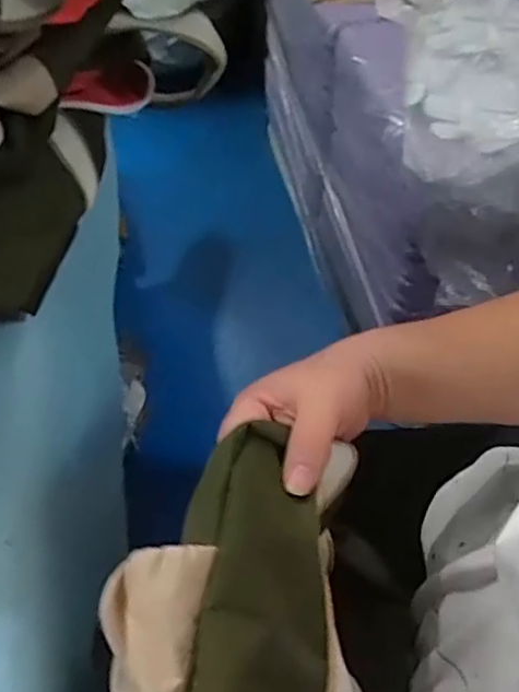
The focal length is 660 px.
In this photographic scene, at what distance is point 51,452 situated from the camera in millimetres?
499

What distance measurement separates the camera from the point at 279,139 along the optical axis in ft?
4.649

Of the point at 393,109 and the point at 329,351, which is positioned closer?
the point at 329,351

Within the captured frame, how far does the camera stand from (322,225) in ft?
4.115

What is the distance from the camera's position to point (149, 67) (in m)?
0.578

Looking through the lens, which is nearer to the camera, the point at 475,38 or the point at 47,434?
the point at 47,434

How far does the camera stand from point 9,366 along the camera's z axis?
1.586 ft

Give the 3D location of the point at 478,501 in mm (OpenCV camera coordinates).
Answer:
(169, 120, 501)

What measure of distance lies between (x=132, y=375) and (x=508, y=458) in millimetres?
792

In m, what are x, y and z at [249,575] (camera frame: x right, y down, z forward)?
(-0.004, 0.100, 0.286)

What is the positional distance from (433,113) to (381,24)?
0.244 m

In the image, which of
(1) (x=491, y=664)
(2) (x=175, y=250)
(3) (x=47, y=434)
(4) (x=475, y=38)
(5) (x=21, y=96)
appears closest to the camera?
(1) (x=491, y=664)

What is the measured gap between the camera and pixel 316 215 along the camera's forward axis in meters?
1.283

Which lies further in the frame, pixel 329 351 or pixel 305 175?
pixel 305 175

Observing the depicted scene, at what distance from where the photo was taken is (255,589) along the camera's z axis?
28.5 cm

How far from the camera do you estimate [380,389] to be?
1.323ft

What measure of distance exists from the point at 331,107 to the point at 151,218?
1.649 feet

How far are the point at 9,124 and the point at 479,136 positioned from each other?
586 mm

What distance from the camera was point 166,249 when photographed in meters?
1.420

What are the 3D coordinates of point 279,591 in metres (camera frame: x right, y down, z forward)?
(0.009, 0.109, 0.292)

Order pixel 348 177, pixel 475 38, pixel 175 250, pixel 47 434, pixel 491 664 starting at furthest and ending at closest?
1. pixel 175 250
2. pixel 348 177
3. pixel 475 38
4. pixel 47 434
5. pixel 491 664

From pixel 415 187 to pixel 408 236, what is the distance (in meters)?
0.092

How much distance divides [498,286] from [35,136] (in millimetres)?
581
